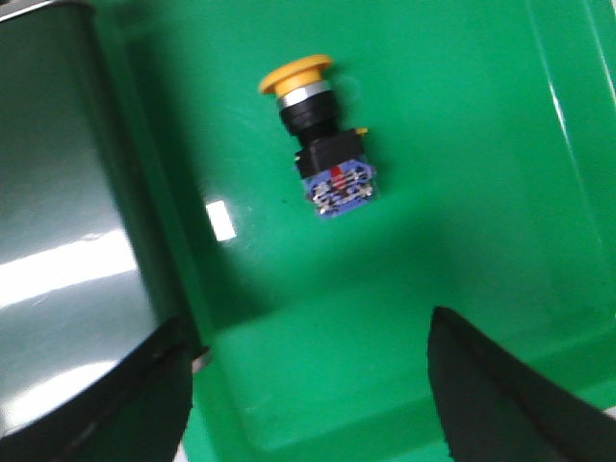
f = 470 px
Say the depth of point 357,21. A rough figure will do. 27 cm
Compute the depth of point 142,162 in camera coordinates. A rough figure will do. 23 cm
How far back from the lens is point 229,149? A rough figure will do. 27 cm
Give an estimate of the distance between point 411,301 and point 463,279. A rough figure will do. 3 cm
Give the depth of point 411,301 relative to the camera. A rough figure will do. 27 cm
Estimate how far from the lens point 516,269 is. A rough figure will do. 27 cm
From point 516,269, how far is point 229,149? A rough figure will do. 18 cm
